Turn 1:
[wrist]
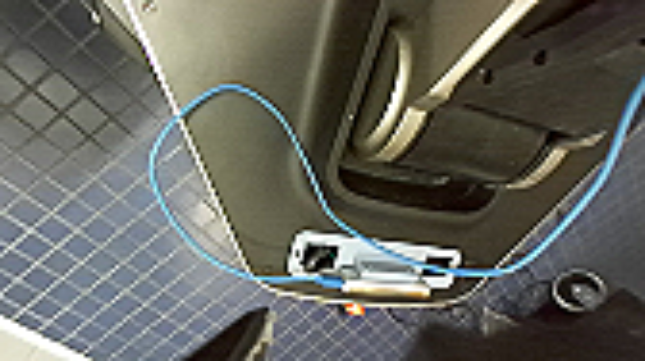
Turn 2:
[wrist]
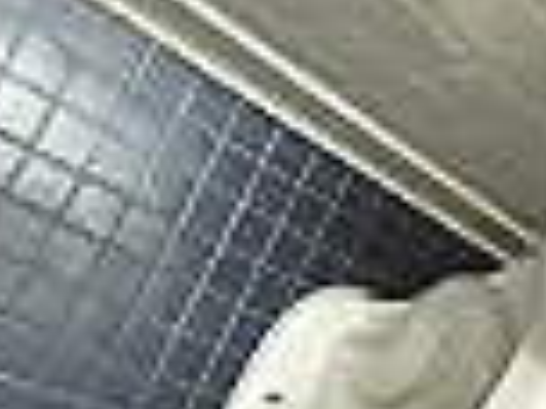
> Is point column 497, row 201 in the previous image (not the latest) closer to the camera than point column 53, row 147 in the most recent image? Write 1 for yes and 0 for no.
1
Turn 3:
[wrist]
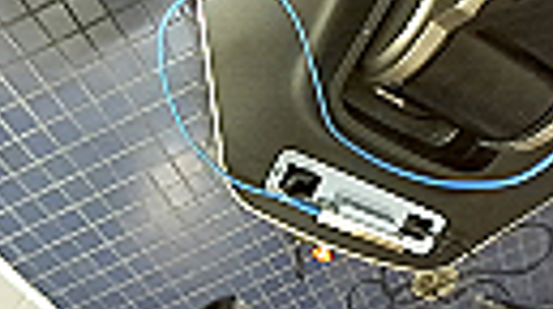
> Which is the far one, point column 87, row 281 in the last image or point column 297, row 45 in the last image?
point column 87, row 281 in the last image
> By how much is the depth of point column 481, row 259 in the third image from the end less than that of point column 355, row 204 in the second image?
31.8 centimeters
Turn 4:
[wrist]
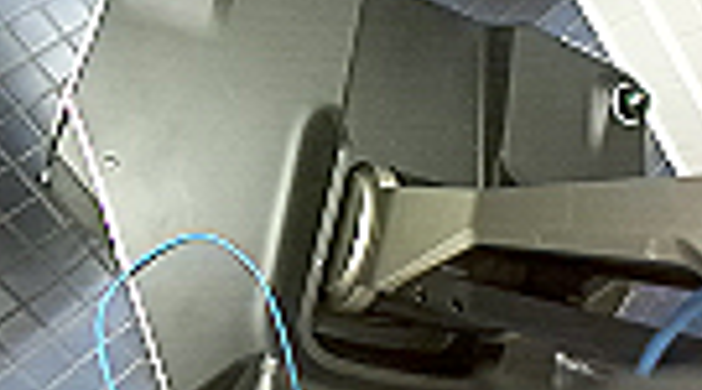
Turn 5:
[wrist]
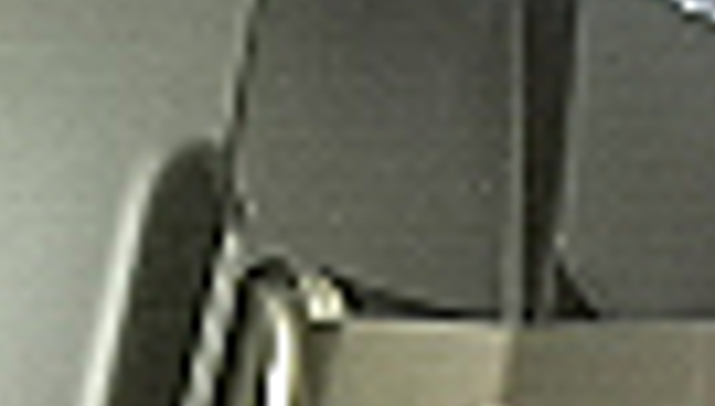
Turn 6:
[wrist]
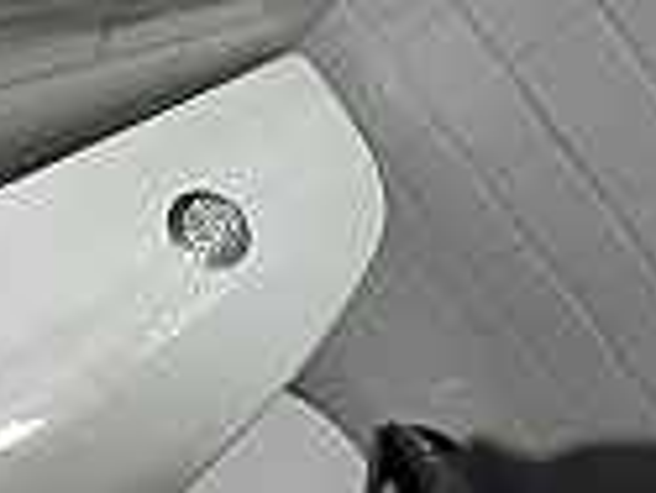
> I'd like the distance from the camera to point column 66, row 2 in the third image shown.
around 62.8 centimeters
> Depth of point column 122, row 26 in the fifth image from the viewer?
around 45.5 centimeters
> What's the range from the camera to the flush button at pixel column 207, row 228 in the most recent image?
around 32.0 centimeters
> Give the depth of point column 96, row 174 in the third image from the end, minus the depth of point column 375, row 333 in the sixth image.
-30.5 centimeters
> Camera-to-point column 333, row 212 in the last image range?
around 39.6 centimeters
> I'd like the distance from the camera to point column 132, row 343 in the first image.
around 79.3 centimeters
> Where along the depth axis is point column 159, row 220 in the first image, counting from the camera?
around 68.9 centimeters
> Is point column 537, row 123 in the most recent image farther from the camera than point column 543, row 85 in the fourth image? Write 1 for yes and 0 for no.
0
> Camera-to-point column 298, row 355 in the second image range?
around 72.3 centimeters
